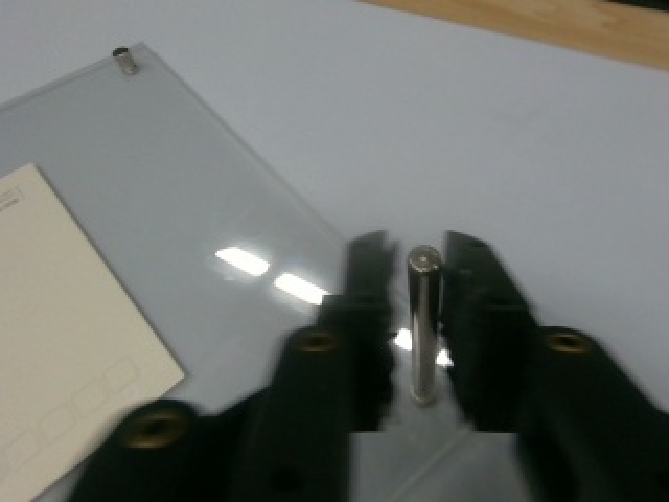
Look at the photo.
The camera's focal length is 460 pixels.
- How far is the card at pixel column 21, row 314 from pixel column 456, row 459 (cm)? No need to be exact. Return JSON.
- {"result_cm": 15}
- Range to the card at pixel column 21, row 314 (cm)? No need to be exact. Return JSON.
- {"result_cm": 17}
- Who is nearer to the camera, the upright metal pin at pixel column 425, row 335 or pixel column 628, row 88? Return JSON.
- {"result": "upright metal pin at pixel column 425, row 335"}
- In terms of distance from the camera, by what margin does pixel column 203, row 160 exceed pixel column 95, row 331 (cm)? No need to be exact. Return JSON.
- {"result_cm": 4}
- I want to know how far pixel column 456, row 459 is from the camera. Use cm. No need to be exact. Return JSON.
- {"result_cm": 12}
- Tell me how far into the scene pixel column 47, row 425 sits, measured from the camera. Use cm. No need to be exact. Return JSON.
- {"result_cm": 14}
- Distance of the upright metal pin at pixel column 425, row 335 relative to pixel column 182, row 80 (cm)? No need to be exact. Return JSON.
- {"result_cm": 20}
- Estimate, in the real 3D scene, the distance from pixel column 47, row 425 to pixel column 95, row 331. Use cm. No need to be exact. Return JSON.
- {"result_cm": 3}
